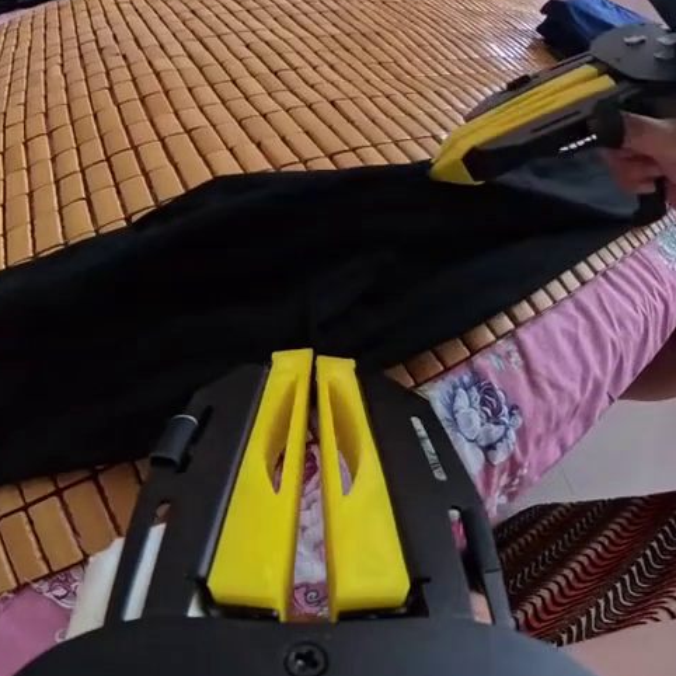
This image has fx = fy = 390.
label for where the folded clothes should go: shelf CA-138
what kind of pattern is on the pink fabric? a floral print
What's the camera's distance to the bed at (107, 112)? 321 mm.
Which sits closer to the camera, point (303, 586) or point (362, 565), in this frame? Point (362, 565).
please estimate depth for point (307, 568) 200 mm.
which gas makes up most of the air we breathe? nitrogen
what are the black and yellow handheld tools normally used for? they're used for gripping and picking things up.
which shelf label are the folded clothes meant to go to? shelf CA-138
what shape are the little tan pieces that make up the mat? they're small rectangles with slightly rounded edges.
